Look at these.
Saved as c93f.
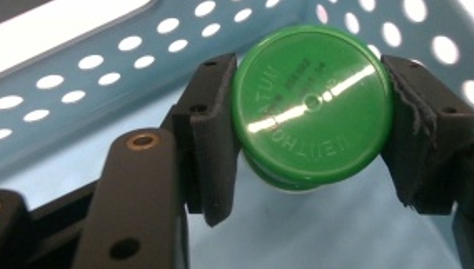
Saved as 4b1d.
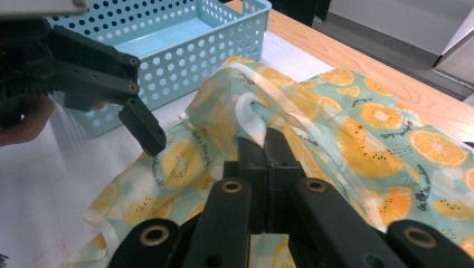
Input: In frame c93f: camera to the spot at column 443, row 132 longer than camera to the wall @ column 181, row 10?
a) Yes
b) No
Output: b
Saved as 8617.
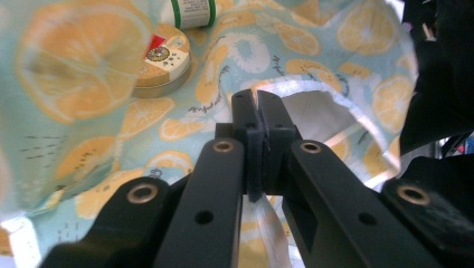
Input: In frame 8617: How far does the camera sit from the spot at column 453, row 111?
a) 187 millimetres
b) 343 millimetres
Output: b
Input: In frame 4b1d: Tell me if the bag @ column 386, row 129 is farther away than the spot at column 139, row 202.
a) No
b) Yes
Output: b
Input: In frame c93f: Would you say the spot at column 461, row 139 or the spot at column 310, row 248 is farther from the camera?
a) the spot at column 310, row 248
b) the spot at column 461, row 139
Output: a
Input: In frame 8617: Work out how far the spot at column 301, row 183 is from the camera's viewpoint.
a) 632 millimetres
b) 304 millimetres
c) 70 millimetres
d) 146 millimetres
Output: c
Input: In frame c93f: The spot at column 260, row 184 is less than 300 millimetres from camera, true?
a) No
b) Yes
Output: b
